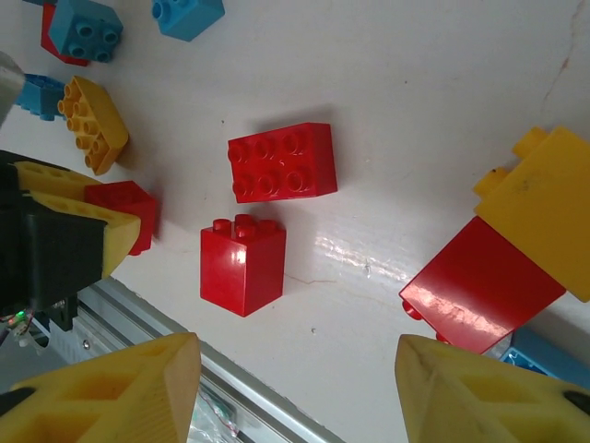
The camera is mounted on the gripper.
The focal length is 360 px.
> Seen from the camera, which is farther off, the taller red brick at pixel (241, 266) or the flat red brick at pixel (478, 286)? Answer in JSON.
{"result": "taller red brick"}
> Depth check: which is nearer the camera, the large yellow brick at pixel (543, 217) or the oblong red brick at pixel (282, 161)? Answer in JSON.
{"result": "large yellow brick"}
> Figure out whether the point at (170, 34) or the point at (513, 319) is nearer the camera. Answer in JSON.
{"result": "point at (513, 319)"}
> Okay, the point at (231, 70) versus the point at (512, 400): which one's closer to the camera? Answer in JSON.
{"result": "point at (512, 400)"}
